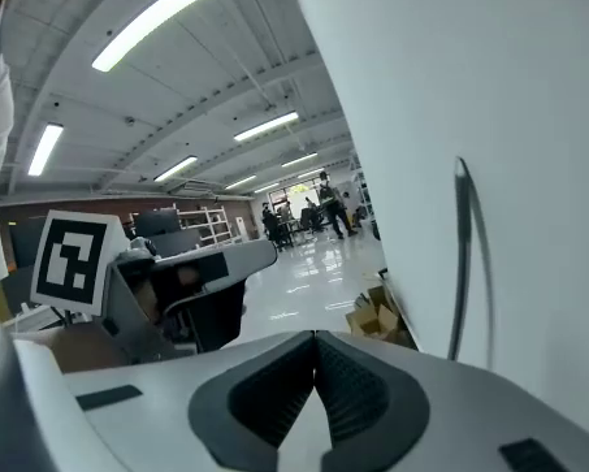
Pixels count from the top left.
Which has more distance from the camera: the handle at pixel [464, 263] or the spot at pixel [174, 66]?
The spot at pixel [174, 66].

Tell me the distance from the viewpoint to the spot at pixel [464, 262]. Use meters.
Around 0.246 m.

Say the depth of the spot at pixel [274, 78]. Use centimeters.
Around 232.1 cm.

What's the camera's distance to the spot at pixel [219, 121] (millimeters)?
Around 3191 mm.

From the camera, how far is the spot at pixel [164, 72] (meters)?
Around 1.764 m.

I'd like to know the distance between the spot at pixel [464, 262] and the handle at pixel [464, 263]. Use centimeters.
Around 0.2 cm.

